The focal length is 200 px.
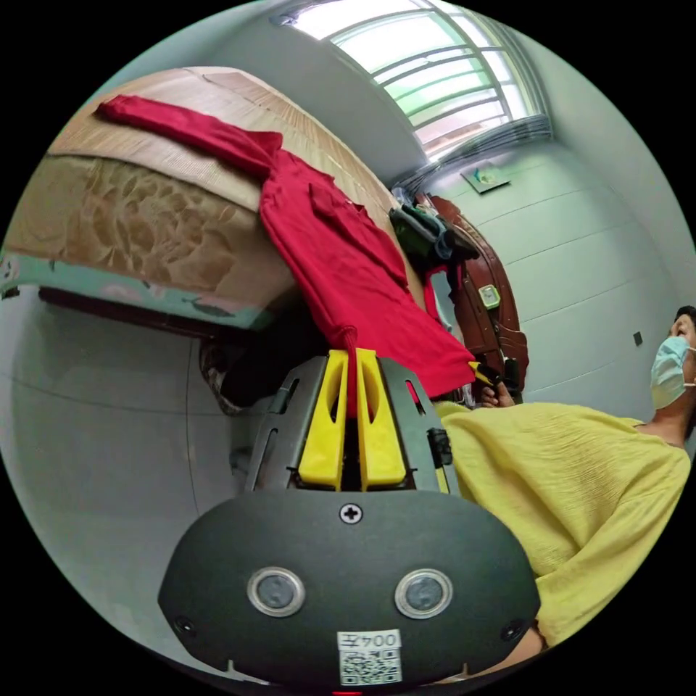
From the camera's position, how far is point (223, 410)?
55.4 cm

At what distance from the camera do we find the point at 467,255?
1.166 metres

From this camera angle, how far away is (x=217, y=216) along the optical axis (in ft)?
0.688

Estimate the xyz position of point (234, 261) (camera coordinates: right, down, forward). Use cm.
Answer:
(-17.8, -14.2, 26.4)

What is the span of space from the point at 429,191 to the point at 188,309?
2.943m

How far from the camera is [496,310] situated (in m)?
1.443

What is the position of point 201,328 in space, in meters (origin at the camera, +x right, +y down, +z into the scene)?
(-0.442, -0.077, 0.507)

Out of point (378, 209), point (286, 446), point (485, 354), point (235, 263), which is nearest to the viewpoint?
point (286, 446)

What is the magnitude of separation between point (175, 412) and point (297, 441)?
615mm

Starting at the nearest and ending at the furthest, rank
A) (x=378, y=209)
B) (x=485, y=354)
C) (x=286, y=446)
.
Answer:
(x=286, y=446), (x=378, y=209), (x=485, y=354)

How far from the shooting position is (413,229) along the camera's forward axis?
106.7cm

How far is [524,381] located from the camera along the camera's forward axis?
1310 mm

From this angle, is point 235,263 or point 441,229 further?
point 441,229

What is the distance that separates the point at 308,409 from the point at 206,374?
622mm

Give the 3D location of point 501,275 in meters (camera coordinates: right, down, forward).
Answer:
(1.337, -0.702, 1.459)

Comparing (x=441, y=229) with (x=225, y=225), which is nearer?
(x=225, y=225)

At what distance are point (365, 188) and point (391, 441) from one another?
4.456ft

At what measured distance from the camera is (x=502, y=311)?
1.422m

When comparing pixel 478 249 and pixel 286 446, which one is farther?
pixel 478 249

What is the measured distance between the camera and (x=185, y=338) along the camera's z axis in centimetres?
52.0

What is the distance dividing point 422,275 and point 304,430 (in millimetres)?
1405

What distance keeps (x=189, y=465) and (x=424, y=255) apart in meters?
1.497

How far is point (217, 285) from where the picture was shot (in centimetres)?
28.3
